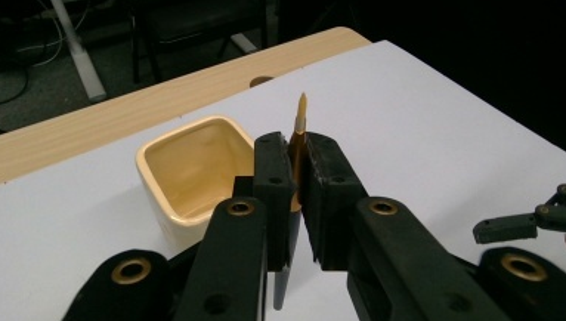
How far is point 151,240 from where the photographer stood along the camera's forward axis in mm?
301

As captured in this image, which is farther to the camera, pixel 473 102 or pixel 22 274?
pixel 473 102

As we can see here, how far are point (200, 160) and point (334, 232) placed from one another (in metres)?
0.216

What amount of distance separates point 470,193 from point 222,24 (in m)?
0.922

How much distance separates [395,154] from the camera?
40.6cm

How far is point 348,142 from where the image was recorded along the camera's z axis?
16.12 inches

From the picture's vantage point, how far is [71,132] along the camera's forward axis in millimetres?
404

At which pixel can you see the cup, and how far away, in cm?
(191, 167), 28.3 cm

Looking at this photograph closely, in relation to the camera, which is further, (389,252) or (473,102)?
(473,102)

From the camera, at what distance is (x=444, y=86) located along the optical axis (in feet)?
1.673

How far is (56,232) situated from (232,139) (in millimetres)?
196

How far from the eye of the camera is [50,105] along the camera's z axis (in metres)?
1.291

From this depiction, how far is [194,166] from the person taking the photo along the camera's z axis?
0.284 metres

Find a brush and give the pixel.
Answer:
[299, 142]

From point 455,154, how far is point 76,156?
1.566 ft

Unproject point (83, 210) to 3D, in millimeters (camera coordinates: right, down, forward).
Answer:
(-201, 51, 313)

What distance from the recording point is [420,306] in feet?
0.167

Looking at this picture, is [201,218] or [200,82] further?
[200,82]

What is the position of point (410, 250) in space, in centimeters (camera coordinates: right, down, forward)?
(2.5, 1.8, 6.3)
